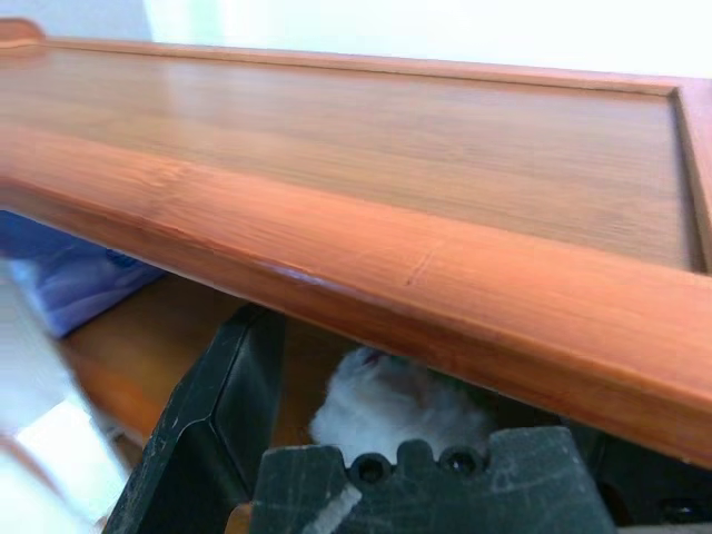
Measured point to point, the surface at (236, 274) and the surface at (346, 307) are 2.6 cm apart.
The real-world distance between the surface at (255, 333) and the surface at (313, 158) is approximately 7.7 cm.
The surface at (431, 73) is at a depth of 26.1 cm.
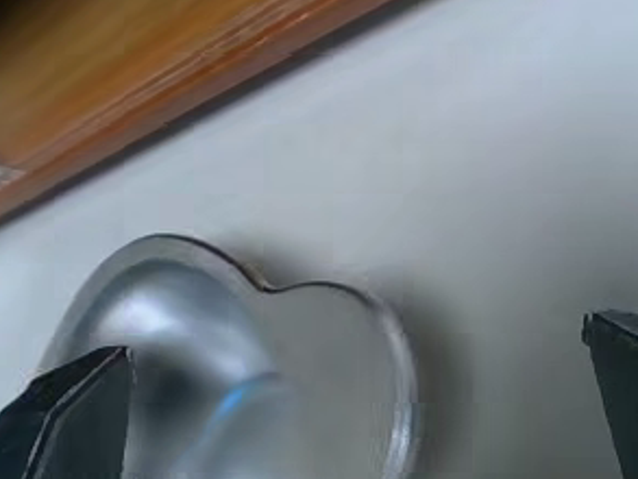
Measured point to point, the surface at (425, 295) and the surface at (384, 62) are 5.9 cm apart.
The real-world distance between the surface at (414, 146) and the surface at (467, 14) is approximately 3.0 cm.
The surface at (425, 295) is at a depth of 17.4 cm.
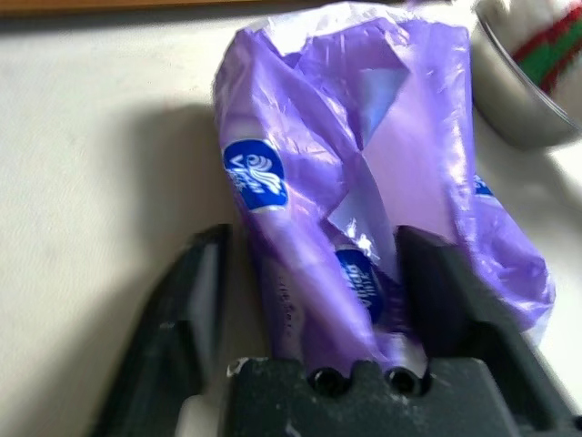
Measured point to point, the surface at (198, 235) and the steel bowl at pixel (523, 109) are 19.9 cm apart.
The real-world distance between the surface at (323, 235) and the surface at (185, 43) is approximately 11.4 cm.
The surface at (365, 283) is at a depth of 10.2 cm.
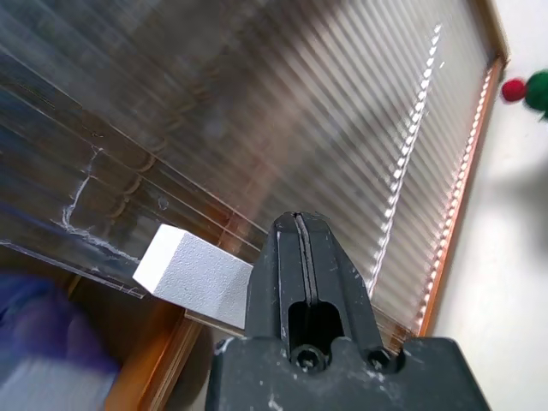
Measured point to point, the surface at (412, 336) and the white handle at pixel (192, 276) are 14.4 cm apart.
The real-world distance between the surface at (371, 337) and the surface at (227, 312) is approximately 4.2 cm.
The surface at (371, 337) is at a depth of 6.6 cm.
